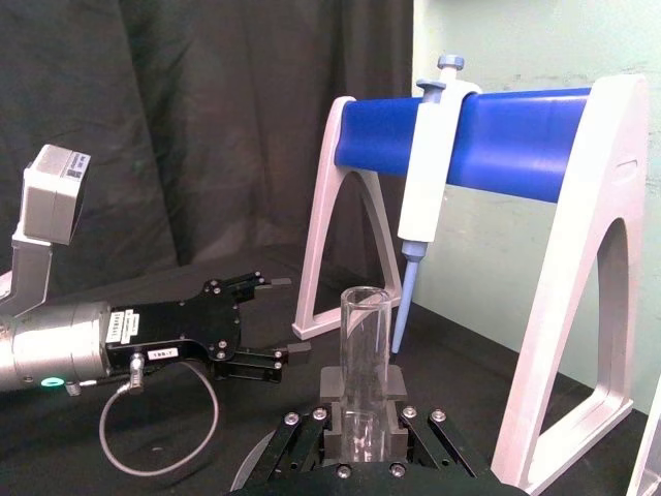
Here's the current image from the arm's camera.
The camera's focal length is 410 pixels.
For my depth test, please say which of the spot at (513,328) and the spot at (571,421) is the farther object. The spot at (513,328).
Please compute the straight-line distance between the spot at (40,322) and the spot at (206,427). About 16.7 centimetres.
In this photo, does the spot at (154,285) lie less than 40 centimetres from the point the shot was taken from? No.
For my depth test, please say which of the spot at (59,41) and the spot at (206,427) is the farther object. The spot at (59,41).
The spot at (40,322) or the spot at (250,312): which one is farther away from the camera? The spot at (250,312).
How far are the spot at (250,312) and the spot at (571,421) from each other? About 39.2 centimetres.
